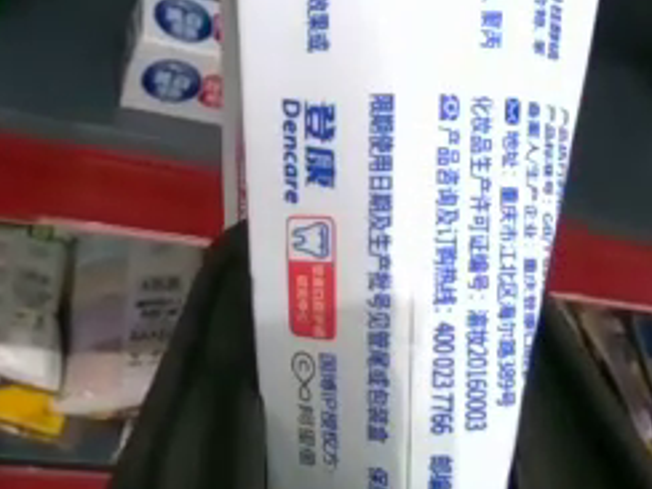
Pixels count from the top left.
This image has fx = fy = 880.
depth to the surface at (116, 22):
17.2 inches.
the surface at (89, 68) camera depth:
16.3 inches.
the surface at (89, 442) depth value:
29.3 inches.
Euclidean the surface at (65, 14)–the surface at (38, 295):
15.3 inches.
